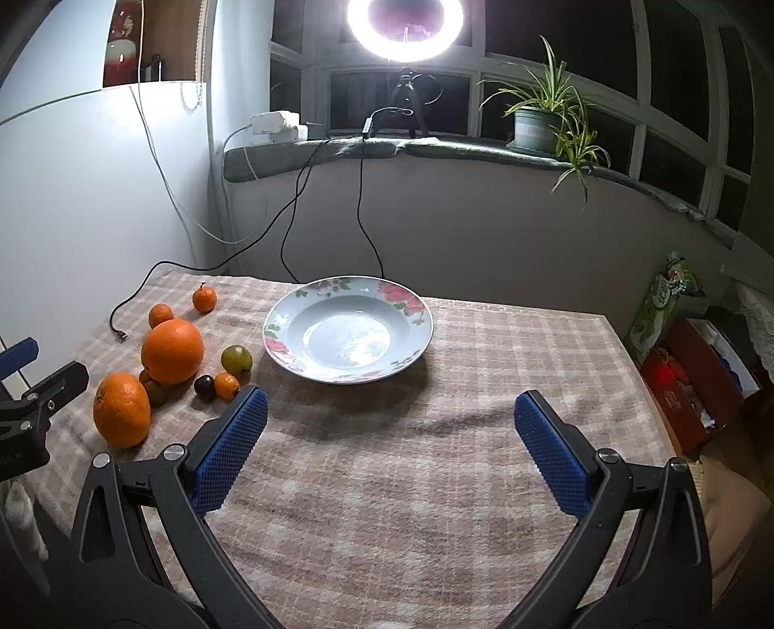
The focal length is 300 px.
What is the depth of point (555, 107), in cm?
45.9
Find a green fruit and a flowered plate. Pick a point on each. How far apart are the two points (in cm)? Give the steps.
Green fruit: pixel (235, 359), depth ~ 26.4 cm
Flowered plate: pixel (337, 330), depth ~ 33.5 cm
Gap in the image plane ~ 9.6 cm
Depth gap = 33.5 - 26.4 = 7.1 cm
Straight-line distance = sqrt(gap in the image plane**2 + depth gap**2) = sqrt(9.6**2 + 7.1**2) = 11.9 cm
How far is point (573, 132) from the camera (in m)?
0.388
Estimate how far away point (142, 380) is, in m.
0.232
